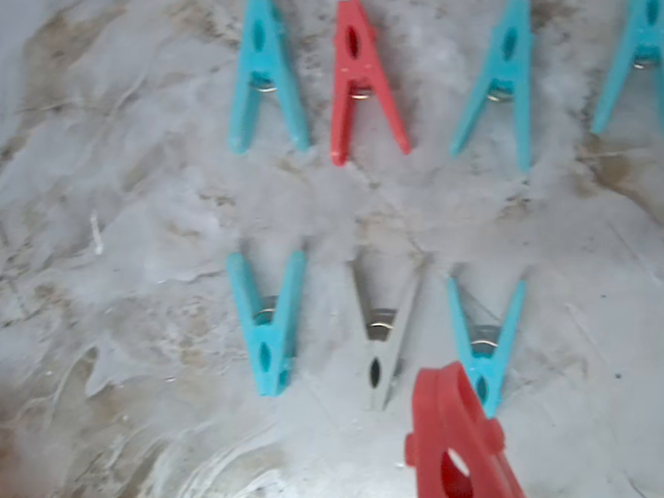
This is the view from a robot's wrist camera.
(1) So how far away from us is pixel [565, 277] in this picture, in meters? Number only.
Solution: 0.176
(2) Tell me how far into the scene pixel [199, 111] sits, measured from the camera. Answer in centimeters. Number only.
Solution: 22.5
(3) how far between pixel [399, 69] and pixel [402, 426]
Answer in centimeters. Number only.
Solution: 13.3
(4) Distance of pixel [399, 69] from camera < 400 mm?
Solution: Yes.
